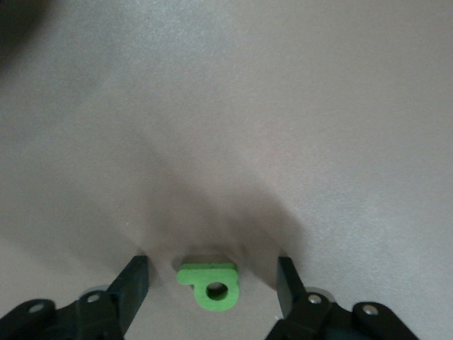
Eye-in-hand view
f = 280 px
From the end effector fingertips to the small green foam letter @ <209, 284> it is 18 mm.
